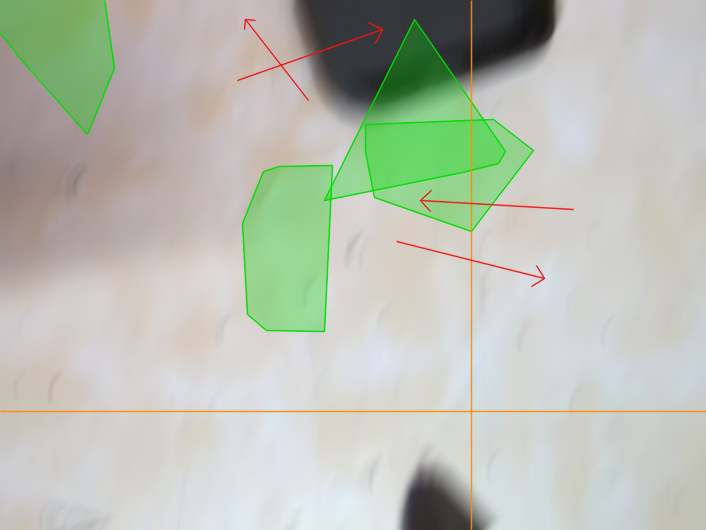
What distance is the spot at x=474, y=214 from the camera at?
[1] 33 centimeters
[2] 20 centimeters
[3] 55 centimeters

[2] 20 centimeters

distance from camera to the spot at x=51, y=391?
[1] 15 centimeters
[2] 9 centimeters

[1] 15 centimeters

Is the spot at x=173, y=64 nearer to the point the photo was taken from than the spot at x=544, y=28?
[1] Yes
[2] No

[1] Yes

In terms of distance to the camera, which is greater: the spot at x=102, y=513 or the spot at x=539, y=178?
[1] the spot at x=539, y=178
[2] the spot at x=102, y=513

[1] the spot at x=539, y=178

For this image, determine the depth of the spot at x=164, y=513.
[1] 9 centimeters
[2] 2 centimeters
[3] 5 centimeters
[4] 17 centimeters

[4] 17 centimeters

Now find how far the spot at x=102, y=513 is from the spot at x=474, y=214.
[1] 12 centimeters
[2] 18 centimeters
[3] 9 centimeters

[1] 12 centimeters

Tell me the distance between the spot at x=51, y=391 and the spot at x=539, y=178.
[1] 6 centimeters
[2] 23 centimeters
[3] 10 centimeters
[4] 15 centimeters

[4] 15 centimeters

